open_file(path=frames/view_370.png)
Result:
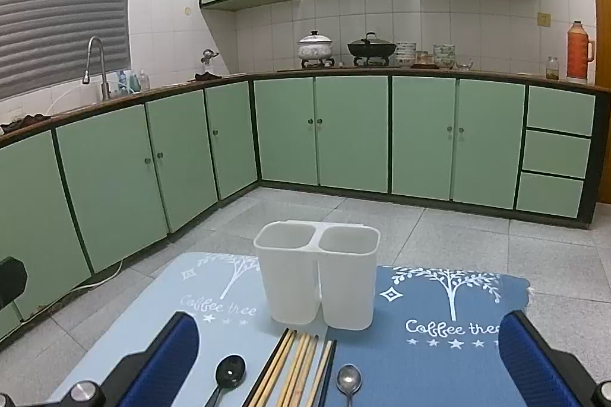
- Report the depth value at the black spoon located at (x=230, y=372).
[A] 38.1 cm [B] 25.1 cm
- [A]
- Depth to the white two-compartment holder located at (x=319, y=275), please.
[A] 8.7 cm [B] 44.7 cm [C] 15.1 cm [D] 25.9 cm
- [B]
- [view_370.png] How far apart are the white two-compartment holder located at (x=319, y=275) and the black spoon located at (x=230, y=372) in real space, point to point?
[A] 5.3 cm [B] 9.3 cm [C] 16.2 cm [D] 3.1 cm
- [C]
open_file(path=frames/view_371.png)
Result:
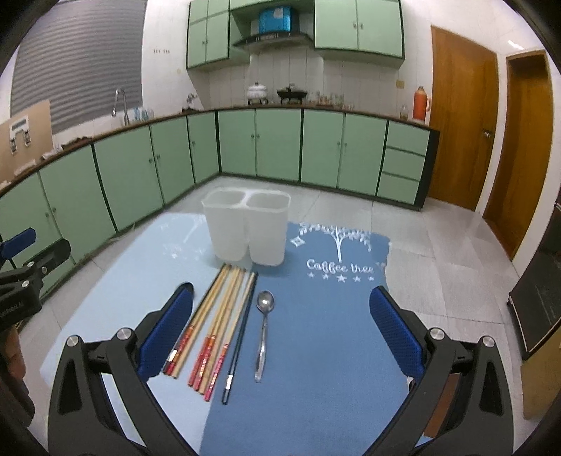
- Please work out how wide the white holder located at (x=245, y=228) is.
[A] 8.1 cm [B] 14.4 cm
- [B]
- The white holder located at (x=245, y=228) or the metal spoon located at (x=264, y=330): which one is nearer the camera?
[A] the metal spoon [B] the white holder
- [A]
